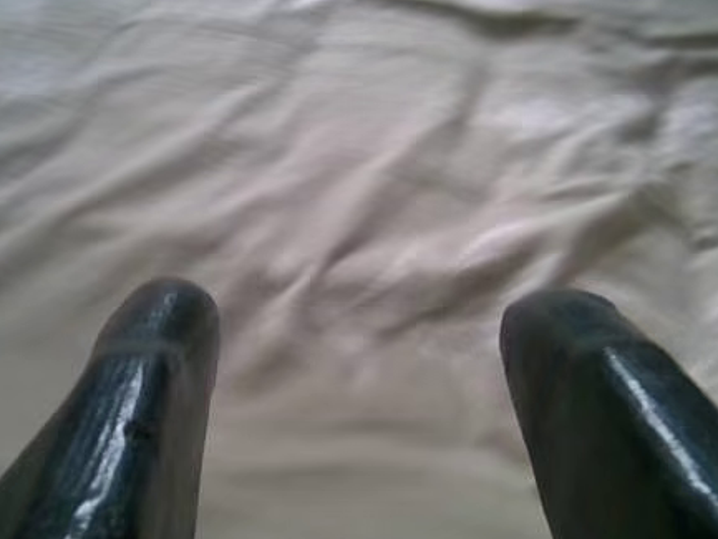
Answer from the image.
- As seen in the photo, which lies farther from the camera: pixel (591, 312) or pixel (448, 398)?
= pixel (448, 398)
- What is the depth value of pixel (345, 224)? (in inches)
= 15.9
- the depth at pixel (291, 495)? (in inches)
= 11.7
- From the viewpoint of this shot, is pixel (456, 24) under 10 inches away?
= No
- Is pixel (360, 465) less than 20 inches away from where the picture was taken?
= Yes
